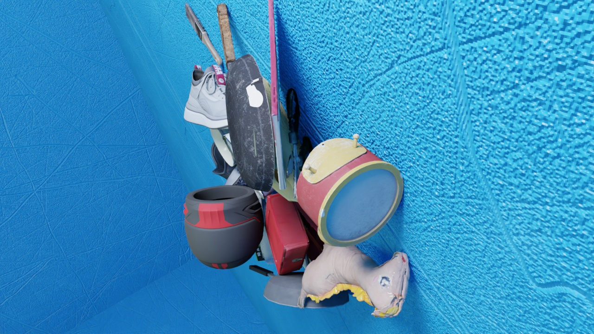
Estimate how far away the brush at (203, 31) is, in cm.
90.7
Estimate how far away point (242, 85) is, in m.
0.639
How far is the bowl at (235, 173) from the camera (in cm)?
86.7
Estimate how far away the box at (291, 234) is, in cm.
87.0
